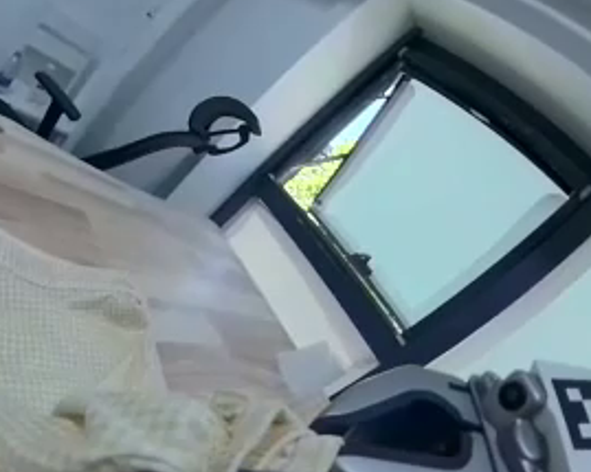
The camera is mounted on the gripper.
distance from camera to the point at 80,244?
1.2 ft
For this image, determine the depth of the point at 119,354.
0.9 ft
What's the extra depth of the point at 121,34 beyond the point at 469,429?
4.5 ft
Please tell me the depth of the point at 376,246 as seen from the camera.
4.8 ft
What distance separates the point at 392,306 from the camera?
4.5 ft
